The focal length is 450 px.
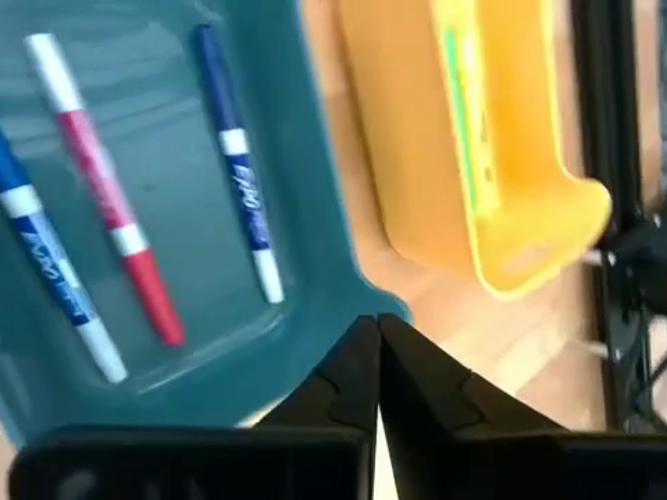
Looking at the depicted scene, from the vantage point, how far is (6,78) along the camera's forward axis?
0.16 meters

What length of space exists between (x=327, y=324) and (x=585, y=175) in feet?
1.08

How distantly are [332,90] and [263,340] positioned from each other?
0.466 ft

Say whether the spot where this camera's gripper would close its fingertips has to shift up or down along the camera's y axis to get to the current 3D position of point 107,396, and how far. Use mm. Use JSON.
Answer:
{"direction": "down", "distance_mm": 43}

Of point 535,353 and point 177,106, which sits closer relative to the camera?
point 177,106

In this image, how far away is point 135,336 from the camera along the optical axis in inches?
7.71

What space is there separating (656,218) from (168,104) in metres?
0.49

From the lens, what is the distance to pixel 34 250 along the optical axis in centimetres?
16.3

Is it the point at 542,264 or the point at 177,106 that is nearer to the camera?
the point at 177,106

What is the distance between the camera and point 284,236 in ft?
0.76

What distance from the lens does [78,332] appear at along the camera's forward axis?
17.8 cm

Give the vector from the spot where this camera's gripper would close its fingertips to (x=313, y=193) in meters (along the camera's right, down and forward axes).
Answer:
(-0.016, -0.046, 0.101)

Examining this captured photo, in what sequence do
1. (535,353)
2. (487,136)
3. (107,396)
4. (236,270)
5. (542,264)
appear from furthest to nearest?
1. (535,353)
2. (487,136)
3. (542,264)
4. (236,270)
5. (107,396)

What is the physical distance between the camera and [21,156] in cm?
16.3

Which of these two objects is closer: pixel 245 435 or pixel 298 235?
pixel 245 435

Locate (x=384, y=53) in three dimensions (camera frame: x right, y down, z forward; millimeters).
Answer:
(25, -97, 223)

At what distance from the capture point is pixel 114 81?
0.18 meters

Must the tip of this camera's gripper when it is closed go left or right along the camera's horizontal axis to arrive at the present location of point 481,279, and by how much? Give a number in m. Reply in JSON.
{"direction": "right", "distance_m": 0.065}

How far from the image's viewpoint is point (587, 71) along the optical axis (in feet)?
1.30

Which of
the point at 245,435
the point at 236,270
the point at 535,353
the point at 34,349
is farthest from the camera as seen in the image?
the point at 535,353

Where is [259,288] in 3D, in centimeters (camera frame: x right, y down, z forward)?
(-3.9, 2.0, 23.3)

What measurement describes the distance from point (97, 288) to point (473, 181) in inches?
9.29

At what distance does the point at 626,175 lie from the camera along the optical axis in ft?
1.43

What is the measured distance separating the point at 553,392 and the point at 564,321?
0.07m

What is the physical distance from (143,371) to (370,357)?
155mm

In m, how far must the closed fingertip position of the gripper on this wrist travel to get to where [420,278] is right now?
0.21

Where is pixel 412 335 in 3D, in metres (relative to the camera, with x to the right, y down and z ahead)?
(0.015, 0.017, 0.089)
